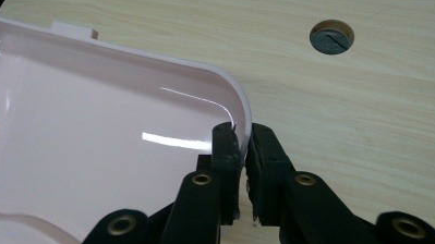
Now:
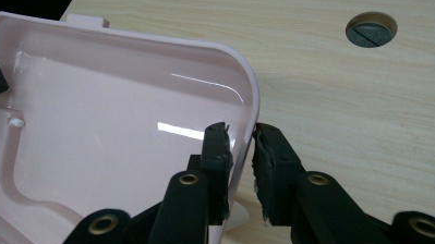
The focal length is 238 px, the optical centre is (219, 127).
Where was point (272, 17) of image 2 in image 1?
[240, 19]
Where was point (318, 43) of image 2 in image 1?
[285, 47]
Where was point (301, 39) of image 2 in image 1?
[268, 43]
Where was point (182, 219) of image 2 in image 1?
on the gripper
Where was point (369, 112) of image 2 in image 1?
[329, 116]
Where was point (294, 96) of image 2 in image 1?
[262, 100]
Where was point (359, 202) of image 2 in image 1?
hidden
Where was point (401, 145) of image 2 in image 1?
[356, 147]
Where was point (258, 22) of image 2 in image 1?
[227, 23]
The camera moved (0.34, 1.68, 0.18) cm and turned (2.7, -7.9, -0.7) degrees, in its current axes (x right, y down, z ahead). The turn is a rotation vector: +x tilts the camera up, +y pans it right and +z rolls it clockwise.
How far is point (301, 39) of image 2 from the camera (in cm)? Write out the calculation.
Match in image 1: (268, 43)
Lens distortion: small
With the camera's turn undone = (268, 43) rotated by (-2.7, 7.9, 0.7) degrees = (303, 53)
Shift in y = 53 - 39 = 14 px
Pixels from centre = 53 - 127 = -74 px
Depth = (focal length · move down - pixels from centre · move ahead) / shift = (238 · 1.68 - (-74) · 0.18) / 14 = (399.84 - (-13.32)) / 14 = 413.16 / 14 = 29.5 cm
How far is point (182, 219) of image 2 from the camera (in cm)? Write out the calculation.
Match in image 1: it moves with the camera, so can't triangulate
Depth by eye ≈ 5.5 cm
